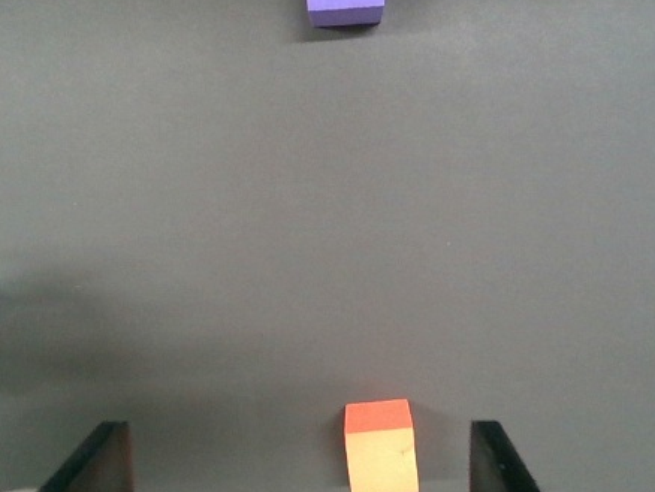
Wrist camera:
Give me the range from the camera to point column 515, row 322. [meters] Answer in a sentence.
Along the camera's viewing axis, point column 515, row 322 is 0.555 meters out.
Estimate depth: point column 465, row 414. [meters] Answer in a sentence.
Point column 465, row 414 sits 0.571 meters from the camera.
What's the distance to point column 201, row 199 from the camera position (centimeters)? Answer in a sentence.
Relative to the camera, point column 201, row 199 sits at a depth of 54.9 centimeters.
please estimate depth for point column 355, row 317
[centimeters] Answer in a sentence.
In this image, the depth of point column 355, row 317 is roughly 56.0 centimeters.
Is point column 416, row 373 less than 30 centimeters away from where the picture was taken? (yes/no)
No
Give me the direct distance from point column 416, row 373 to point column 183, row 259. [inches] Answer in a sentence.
The actual distance between point column 416, row 373 and point column 183, row 259 is close to 9.9 inches.
